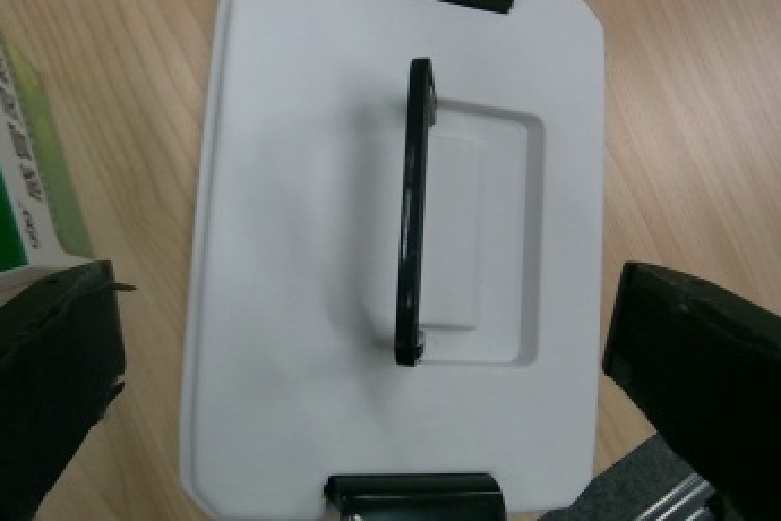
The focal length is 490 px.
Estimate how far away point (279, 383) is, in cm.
18.3
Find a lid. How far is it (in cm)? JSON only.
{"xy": [297, 259], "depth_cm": 18.8}
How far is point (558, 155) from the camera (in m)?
0.22
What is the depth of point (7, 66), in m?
0.15
